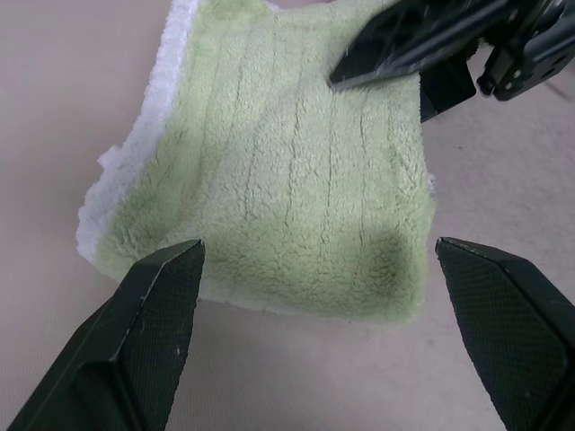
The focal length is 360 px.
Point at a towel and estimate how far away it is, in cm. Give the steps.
Pixel: (296, 177)
Endpoints: (127, 138), (424, 164)
Apparent size = sqrt((424 - 127)**2 + (164 - 138)**2) = 298 px
True size ~ 10.7 cm
Distance from the camera = focal length * true size / apparent size = 360 * 10.7 / 298 = 12.9 cm
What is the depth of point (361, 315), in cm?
11.2
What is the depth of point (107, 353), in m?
0.057
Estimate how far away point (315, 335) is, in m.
0.151
